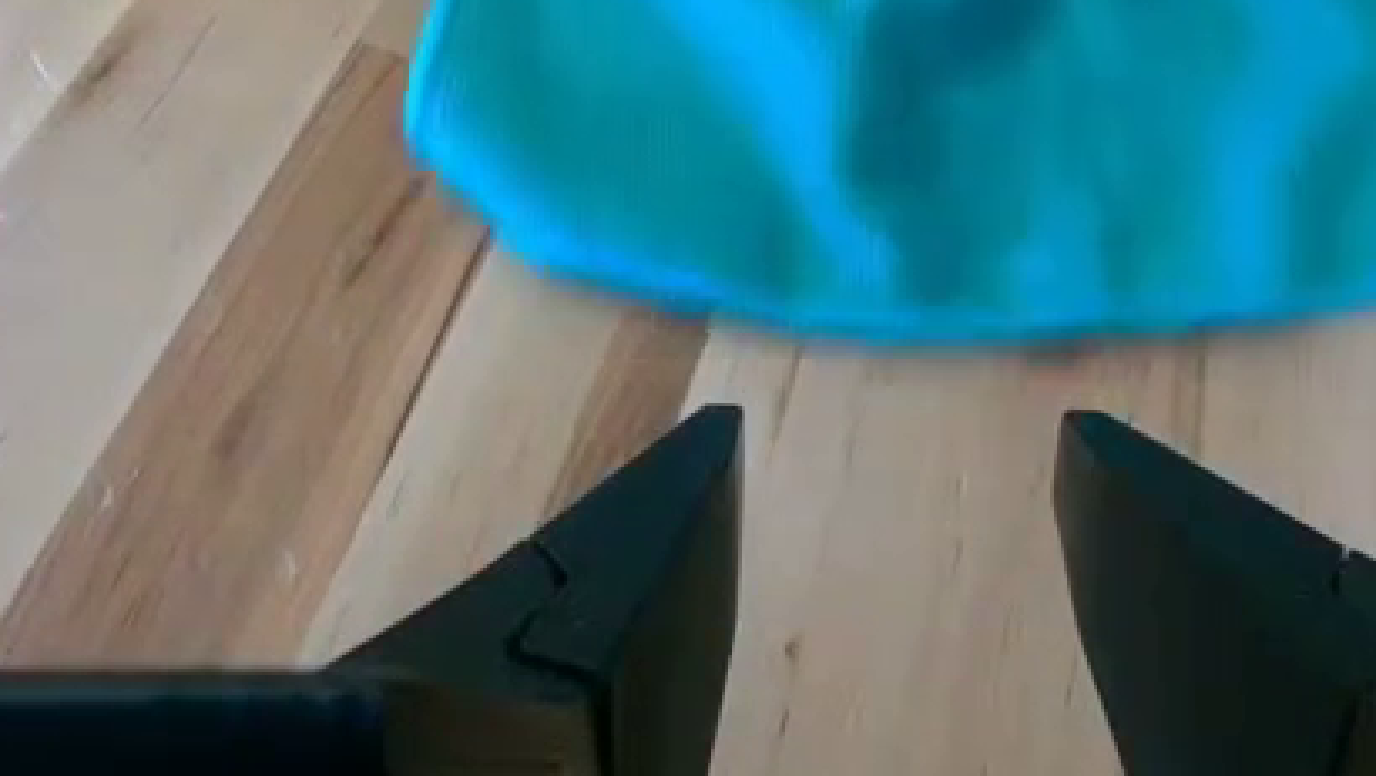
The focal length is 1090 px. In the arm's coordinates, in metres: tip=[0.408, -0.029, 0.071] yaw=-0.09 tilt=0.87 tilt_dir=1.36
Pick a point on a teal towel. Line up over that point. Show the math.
Teal towel: pixel (914, 62)
Where the gripper would land: (813, 627)
Error right in the image ≈ 0.020 m
Error up in the image ≈ 0.115 m
Image right, in the arm's axes = (cos(yaw), sin(yaw)) = (cos(-0.09), sin(-0.09)) = (0.996, -0.090)
Image up, in the arm's axes = (-sin(yaw), cos(yaw)) = (0.090, 0.996)
Move = error right × image right + error up × image up = 0.020 × (0.996, -0.090) + 0.115 × (0.090, 0.996) = (0.030, 0.113) m
Target = tip + move = (0.408, -0.029) + (0.030, 0.113) = (0.438, 0.084) m
Length of the move = √(0.030² + 0.113²) = 0.117 m
Lined up before moving (within 0.02 m)? 0.117 ≥ 0.02, so no
